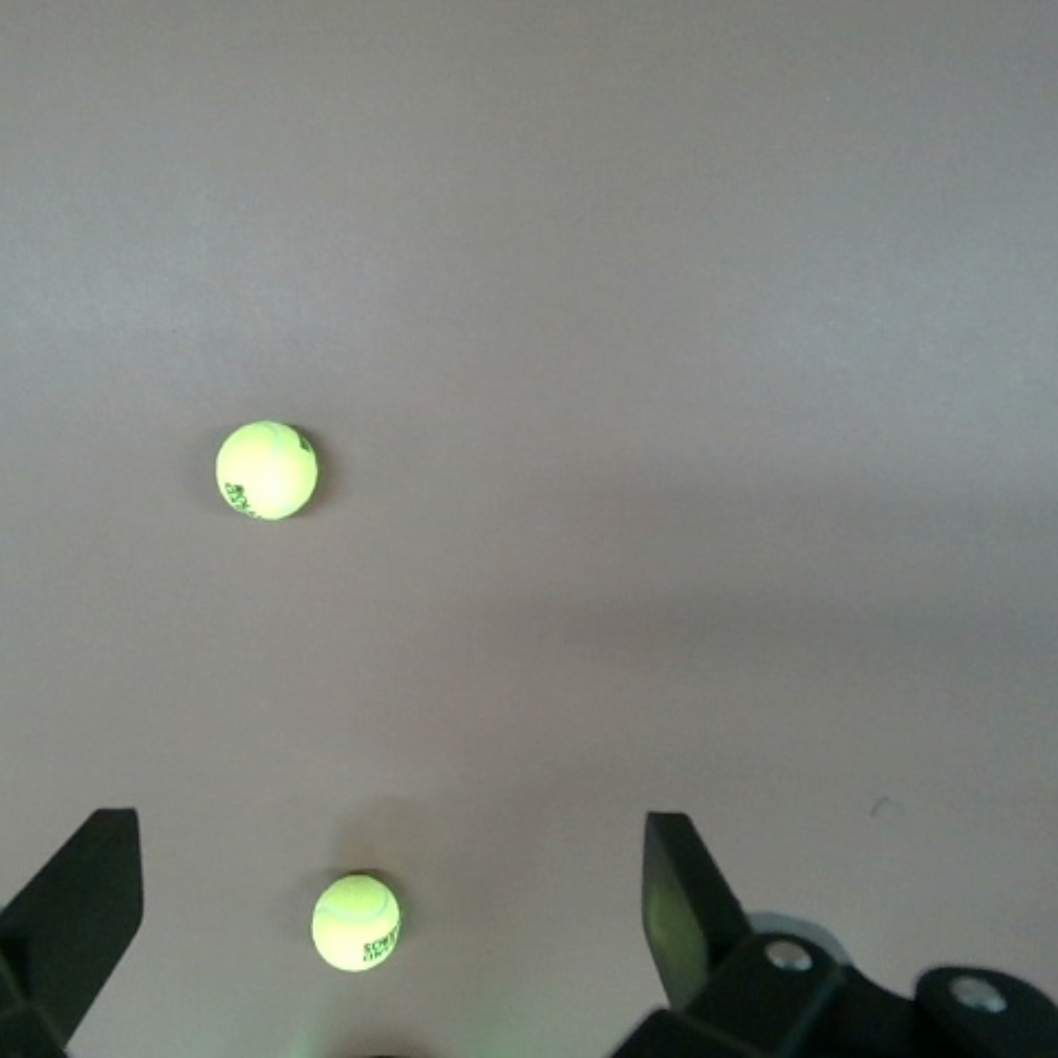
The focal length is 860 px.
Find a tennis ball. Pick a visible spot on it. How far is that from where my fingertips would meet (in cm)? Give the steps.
Where the fingertips would meet: at (391, 861), depth ≈ 16.4 cm
Tennis ball: at (265, 457), depth ≈ 56.8 cm
Forward = object depth - fingertip depth = 56.8 - 16.4 = 40.4 cm
Right of the fingertips ≈ -10.9 cm
Down from the fingertips ≈ -11.6 cm
Distance = √(forward² + right² + down²) = √(40.4² + (-10.9)² + (-11.6)²) = 43.4 cm
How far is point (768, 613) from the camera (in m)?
0.65
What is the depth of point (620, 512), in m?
0.64
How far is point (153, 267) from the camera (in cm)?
60.0
